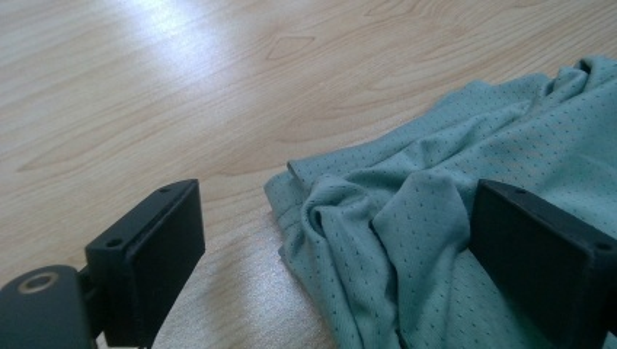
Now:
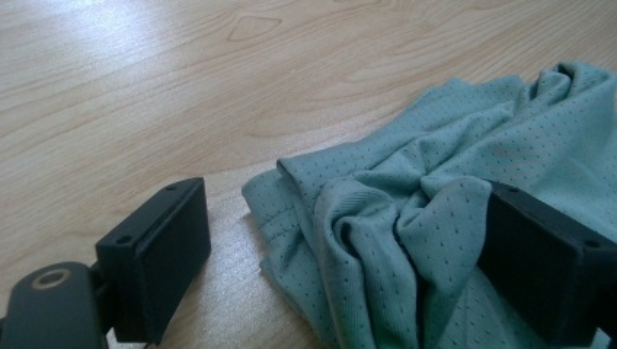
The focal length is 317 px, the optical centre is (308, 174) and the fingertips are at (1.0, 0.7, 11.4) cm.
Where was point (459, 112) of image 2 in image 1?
[472, 113]
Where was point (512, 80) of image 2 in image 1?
[535, 79]
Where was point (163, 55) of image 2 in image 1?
[213, 77]
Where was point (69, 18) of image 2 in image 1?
[145, 52]
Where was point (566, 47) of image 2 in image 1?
out of view
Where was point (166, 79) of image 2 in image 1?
[214, 96]
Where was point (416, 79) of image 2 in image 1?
[443, 83]
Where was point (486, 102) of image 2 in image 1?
[503, 102]
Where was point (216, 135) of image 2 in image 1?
[251, 142]
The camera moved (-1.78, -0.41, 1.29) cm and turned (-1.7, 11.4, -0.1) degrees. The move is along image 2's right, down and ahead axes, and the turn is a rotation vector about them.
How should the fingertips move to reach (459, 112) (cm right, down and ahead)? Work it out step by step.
Match in image 1: (472, 113)
Lens distortion: small
With the camera's turn undone = (472, 113) rotated by (1.7, -11.4, 0.1) degrees = (399, 108)
Parallax in x = 399 - 459 = -60 px
Pixels from centre = 399 - 308 = 91 px
Depth = (focal length * move right - pixels from centre * move ahead) / parallax = (317 * (-1.78) - 91 * 1.29) / (-60) = (-564.26 - 117.39) / (-60) = -681.65 / (-60) = 11.4 cm
Right of the camera = (x - centre x) * depth / focal length = (459 - 308) * 11.4 / 317 = 5.4 cm
Down from the camera = (y - centre y) * depth / focal length = (112 - 174) * 11.4 / 317 = -2.2 cm
From the fingertips = (right, down, depth) - fingertips = (5.4, -2.2, 11.4) - (1.0, 0.7, 11.4) = (4.4, -2.9, 0.0) cm
Is that point where the fingertips would close? no
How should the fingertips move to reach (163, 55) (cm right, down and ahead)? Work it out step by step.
Match in image 1: (213, 77)
Lens distortion: small
With the camera's turn undone = (213, 77) rotated by (1.7, -11.4, 0.1) degrees = (138, 57)
Parallax in x = 138 - 163 = -25 px
Pixels from centre = 138 - 308 = -170 px
Depth = (focal length * move right - pixels from centre * move ahead) / parallax = (317 * (-1.78) - (-170) * 1.29) / (-25) = (-564.26 - (-219.3)) / (-25) = -344.96 / (-25) = 13.8 cm
Right of the camera = (x - centre x) * depth / focal length = (163 - 308) * 13.8 / 317 = -6.3 cm
Down from the camera = (y - centre y) * depth / focal length = (55 - 174) * 13.8 / 317 = -5.2 cm
From the fingertips = (right, down, depth) - fingertips = (-6.3, -5.2, 13.8) - (1.0, 0.7, 11.4) = (-7.3, -5.9, 2.4) cm
Is that point where the fingertips would close? no
